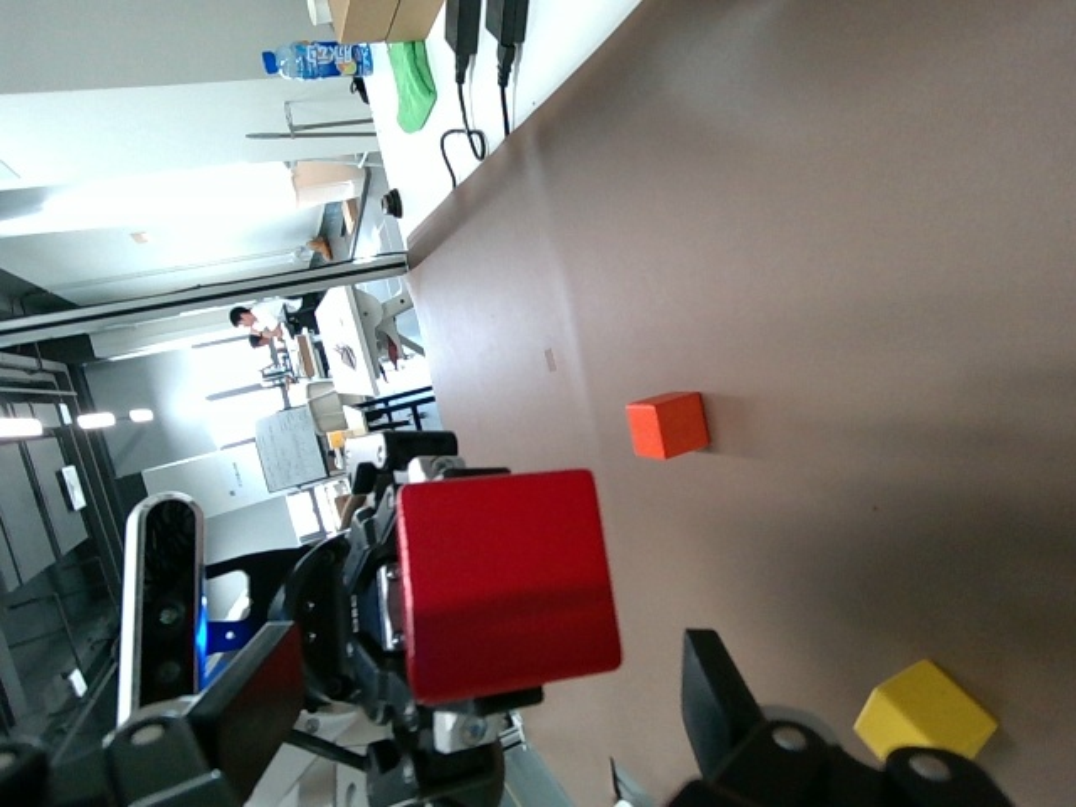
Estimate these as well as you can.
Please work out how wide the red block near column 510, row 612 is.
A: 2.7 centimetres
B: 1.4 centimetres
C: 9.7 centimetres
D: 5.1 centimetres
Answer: D
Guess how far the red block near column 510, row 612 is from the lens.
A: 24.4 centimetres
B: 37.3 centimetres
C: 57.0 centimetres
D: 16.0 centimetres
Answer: D
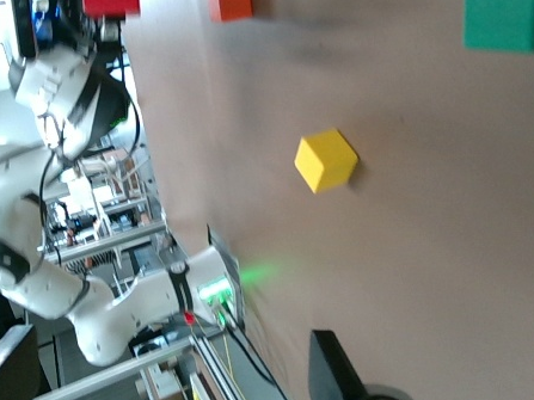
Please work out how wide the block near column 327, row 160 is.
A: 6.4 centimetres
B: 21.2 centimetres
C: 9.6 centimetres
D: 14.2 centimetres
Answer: A
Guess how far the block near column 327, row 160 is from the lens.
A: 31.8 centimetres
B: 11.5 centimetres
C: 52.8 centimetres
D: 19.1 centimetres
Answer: C
